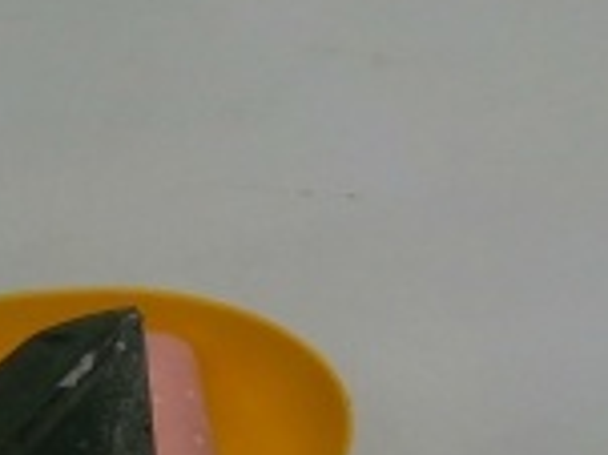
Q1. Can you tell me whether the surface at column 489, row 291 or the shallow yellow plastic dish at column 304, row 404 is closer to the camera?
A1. shallow yellow plastic dish at column 304, row 404

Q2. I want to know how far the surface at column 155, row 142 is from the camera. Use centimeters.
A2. 28.6

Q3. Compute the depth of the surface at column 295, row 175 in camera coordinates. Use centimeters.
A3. 27.7

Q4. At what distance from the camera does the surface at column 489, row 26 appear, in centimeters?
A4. 33.5

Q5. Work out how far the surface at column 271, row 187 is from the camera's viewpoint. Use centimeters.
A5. 27.3

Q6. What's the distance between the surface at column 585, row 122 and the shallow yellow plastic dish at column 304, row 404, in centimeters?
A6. 17.6

